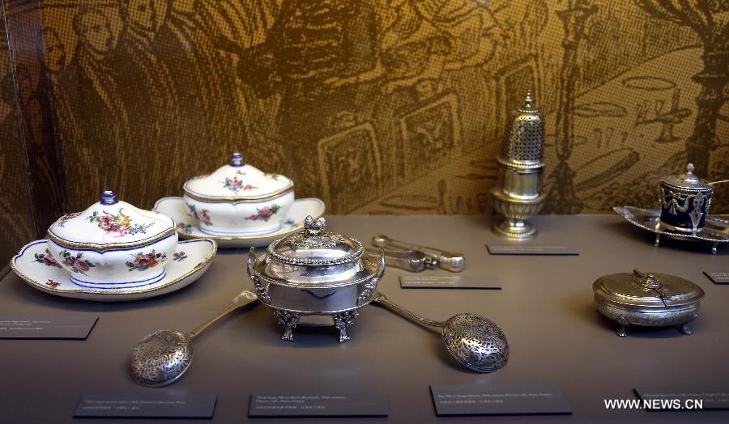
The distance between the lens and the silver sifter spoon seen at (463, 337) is 121 centimetres.
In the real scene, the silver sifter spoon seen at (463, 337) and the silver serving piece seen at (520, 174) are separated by 41 centimetres, point to point.
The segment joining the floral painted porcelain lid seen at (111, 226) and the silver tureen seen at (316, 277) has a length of 27 centimetres.
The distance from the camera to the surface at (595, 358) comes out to 124 centimetres.
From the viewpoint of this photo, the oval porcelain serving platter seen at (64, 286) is 135 centimetres away.
